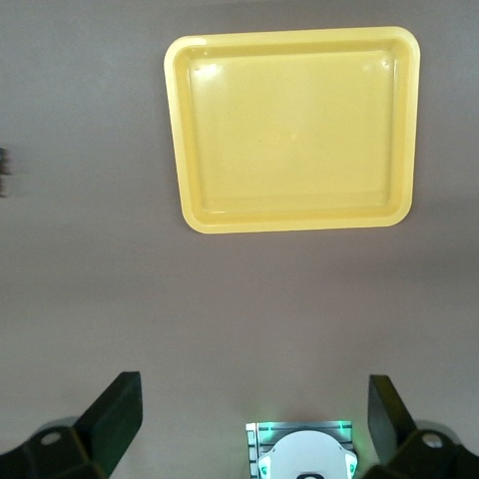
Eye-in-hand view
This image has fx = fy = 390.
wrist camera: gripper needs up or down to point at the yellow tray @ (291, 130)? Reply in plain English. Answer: In the picture, up.
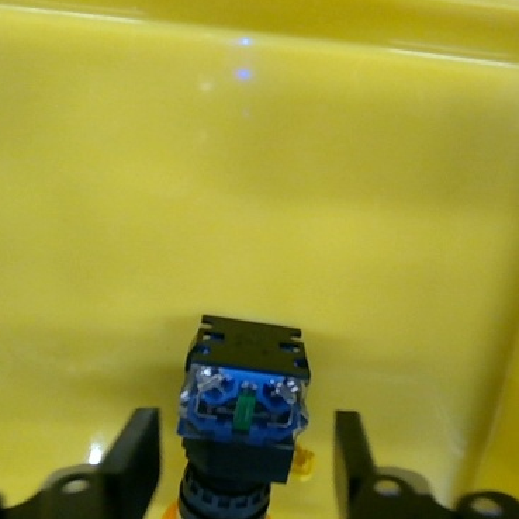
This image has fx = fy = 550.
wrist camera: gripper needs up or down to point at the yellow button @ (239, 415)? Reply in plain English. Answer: In the picture, up.
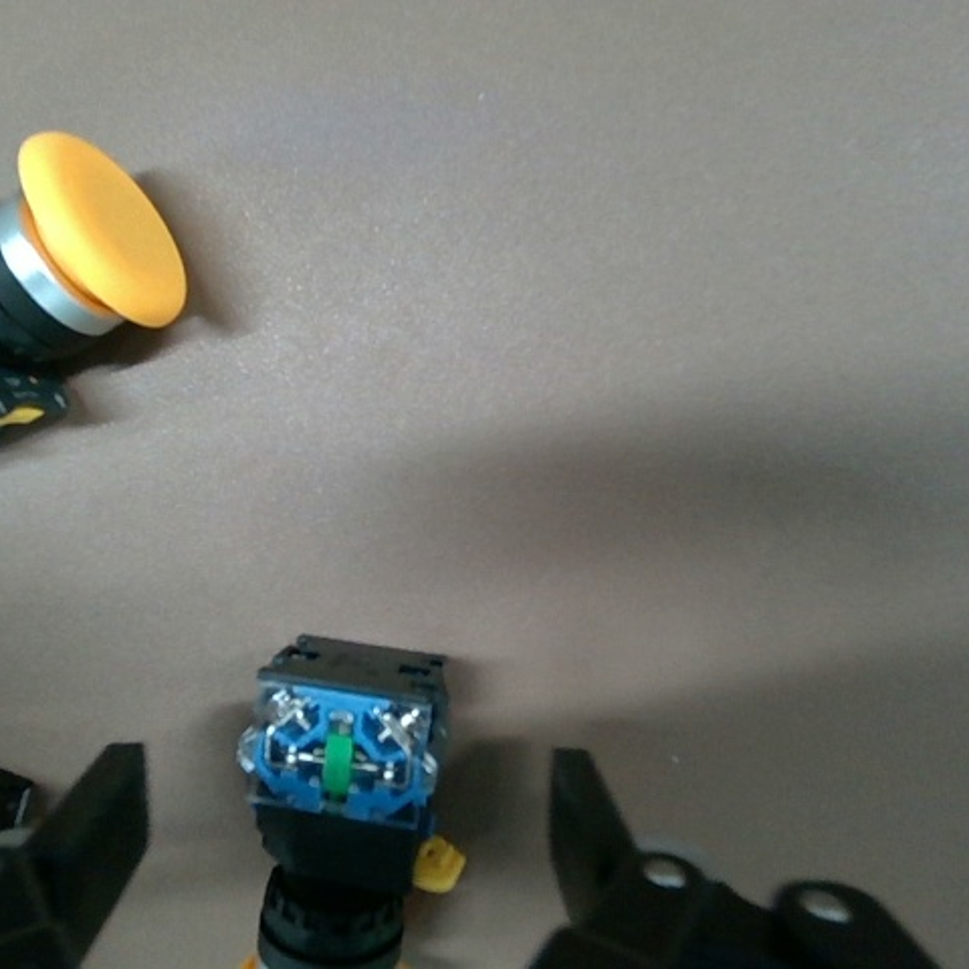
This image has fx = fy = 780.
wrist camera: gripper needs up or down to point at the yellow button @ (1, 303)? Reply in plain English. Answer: In the picture, up.
